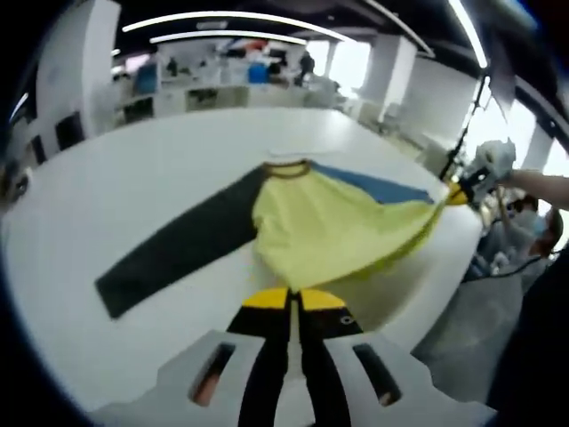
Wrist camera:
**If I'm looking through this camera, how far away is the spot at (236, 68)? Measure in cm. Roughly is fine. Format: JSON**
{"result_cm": 178}

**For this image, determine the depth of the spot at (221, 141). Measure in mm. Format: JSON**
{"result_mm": 572}

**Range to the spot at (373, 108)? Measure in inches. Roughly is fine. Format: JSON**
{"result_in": 126}

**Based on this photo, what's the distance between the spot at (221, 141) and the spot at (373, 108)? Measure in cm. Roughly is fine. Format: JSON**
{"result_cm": 373}

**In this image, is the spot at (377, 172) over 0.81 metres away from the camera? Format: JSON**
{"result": false}

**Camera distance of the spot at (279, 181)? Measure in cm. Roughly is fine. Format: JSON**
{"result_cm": 45}

